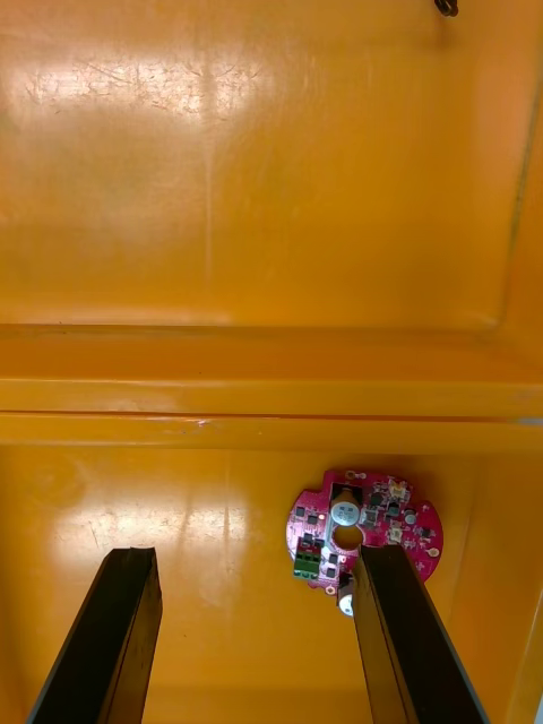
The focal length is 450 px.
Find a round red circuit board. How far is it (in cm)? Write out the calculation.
Pixel: (322, 536)
Endpoints: (288, 539), (437, 515)
Size in pixels = sqrt((437 - 288)^2 + (539 - 515)^2) = 151 px
Physical size ≈ 8.9 cm
Distance = focal length * physical size / size in pixels = 450 * 8.9 / 151 = 26.5 cm
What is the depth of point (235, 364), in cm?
19.2
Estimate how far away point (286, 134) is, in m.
0.208
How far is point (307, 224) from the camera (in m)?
0.220
